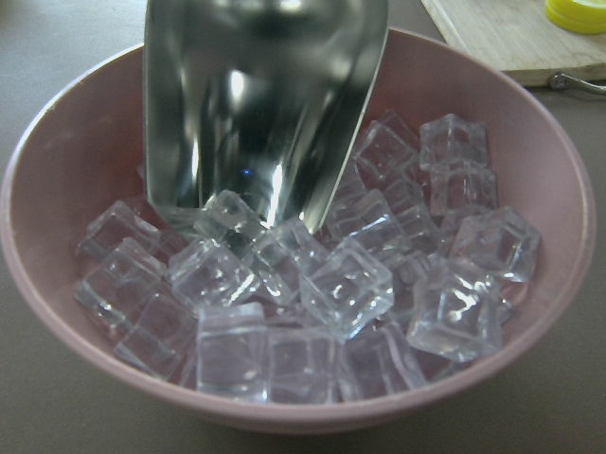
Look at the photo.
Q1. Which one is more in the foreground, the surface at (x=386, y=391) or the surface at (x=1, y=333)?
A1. surface at (x=386, y=391)

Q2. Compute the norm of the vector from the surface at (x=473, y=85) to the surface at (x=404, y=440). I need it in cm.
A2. 16.6

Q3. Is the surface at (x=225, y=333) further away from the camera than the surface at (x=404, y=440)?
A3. no

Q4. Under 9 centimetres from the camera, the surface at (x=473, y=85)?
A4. no

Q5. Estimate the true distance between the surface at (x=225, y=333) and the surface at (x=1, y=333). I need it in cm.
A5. 14.4

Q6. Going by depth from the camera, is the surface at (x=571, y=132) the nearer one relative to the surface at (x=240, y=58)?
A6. no

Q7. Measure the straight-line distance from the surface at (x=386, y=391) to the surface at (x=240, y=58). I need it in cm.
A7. 13.8

